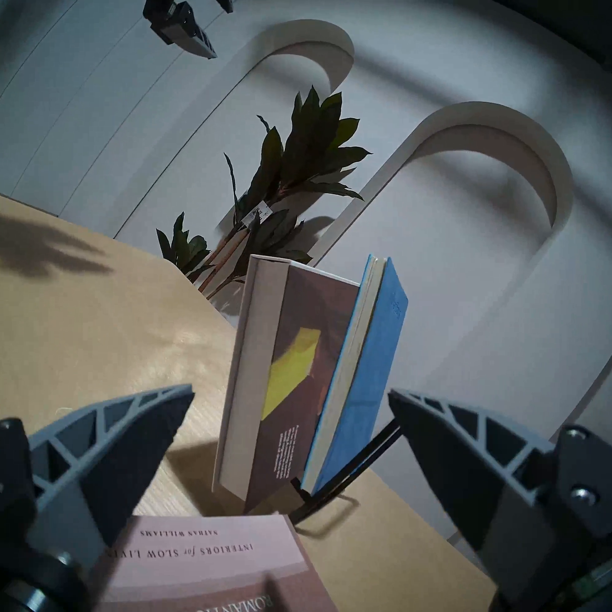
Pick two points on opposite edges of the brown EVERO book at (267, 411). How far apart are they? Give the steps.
Physical size: about 15.0 cm
Opposite edges: (244, 499), (306, 266)
Size in the image = sqrt((306 - 244)^2 + (499 - 266)^2) = 241 px
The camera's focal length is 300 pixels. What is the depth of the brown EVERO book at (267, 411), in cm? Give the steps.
Depth = focal length * physical size / size in the image = 300 * 15.0 / 241 = 18.7 cm
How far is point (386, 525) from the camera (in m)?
0.349
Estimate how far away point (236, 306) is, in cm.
148.3
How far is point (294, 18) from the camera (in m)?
1.617
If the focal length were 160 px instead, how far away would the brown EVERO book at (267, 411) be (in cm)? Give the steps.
Depth = focal length * physical size / size in the image = 160 * 15.0 / 241 = 10.0 cm
